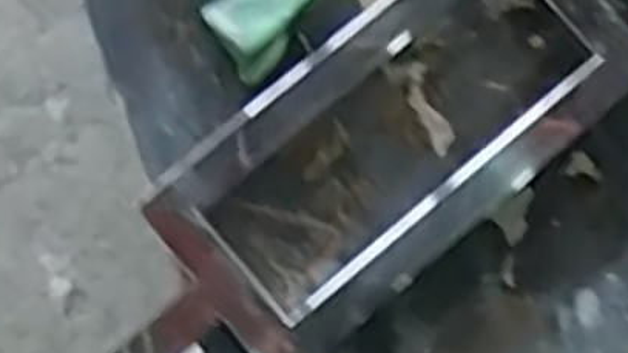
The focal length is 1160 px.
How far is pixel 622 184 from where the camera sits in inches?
25.58

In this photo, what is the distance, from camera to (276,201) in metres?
0.664

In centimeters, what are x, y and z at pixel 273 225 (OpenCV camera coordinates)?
(-2.2, 2.8, 66.5)

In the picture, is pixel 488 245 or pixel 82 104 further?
pixel 82 104

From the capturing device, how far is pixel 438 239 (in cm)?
63.0

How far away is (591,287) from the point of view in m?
0.644

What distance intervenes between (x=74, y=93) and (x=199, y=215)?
2.794ft

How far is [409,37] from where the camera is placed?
2.177ft

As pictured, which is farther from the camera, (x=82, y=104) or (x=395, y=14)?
(x=82, y=104)

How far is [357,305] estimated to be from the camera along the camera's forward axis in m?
0.625

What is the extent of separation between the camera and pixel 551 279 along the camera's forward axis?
0.650 meters

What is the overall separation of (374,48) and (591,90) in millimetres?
125

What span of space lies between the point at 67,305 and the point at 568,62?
950 mm

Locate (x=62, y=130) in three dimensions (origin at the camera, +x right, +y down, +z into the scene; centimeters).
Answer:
(-30.4, -5.7, 146.4)

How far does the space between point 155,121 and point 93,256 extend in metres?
0.807

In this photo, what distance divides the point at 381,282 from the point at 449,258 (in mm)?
48

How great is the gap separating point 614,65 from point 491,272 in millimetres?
134

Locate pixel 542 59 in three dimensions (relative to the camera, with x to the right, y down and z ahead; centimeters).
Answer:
(13.1, -6.8, 66.0)

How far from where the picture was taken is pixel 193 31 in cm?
67.1

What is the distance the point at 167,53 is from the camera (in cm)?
68.0

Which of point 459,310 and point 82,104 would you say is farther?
point 82,104
